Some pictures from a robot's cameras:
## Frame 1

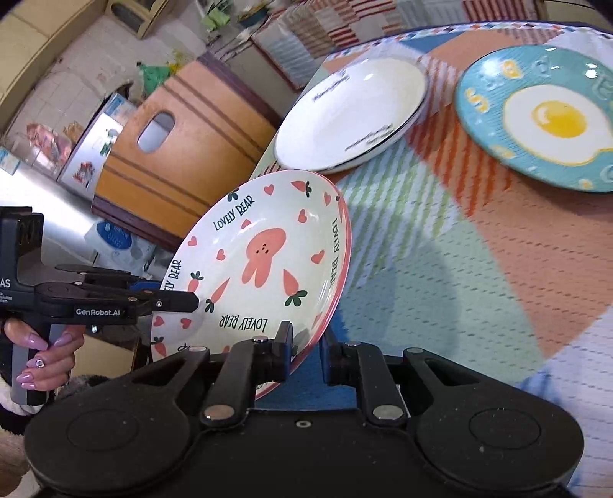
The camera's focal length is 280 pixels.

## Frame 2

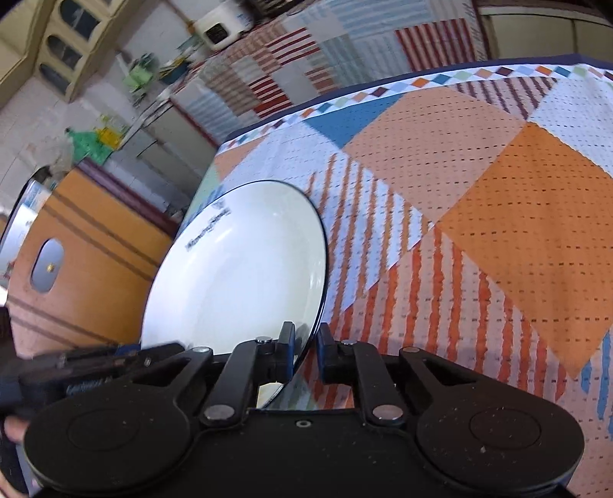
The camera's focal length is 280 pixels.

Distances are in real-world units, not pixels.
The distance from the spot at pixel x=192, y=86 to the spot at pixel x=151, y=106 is 0.679 meters.
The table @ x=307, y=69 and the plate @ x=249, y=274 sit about 1.018 meters from each other.
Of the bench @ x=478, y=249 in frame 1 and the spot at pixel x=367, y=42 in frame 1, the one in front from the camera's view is the bench @ x=478, y=249 in frame 1.
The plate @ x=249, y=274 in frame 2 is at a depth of 0.208 meters.
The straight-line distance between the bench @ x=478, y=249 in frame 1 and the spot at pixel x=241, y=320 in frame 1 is 0.170 meters.
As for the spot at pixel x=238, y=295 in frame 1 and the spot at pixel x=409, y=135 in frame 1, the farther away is the spot at pixel x=409, y=135 in frame 1.
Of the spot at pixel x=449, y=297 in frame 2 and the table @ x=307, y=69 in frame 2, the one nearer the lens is the spot at pixel x=449, y=297 in frame 2.
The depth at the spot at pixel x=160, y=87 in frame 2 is 1.505 meters.
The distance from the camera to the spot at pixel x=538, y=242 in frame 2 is 0.116 meters.
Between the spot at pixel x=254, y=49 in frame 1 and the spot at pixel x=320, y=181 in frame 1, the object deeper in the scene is the spot at pixel x=254, y=49 in frame 1.
